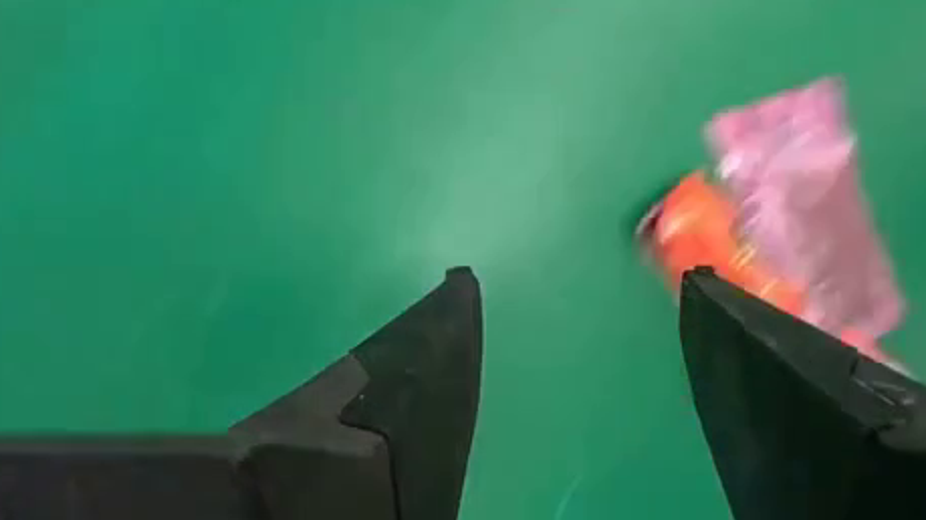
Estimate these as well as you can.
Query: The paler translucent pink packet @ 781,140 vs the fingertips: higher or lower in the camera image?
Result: higher
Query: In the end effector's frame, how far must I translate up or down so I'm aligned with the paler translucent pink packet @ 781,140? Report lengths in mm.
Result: down by 22 millimeters
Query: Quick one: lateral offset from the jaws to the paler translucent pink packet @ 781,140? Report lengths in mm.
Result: right by 98 millimeters
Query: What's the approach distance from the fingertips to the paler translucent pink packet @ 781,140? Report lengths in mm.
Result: about 170 millimeters
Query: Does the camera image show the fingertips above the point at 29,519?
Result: yes
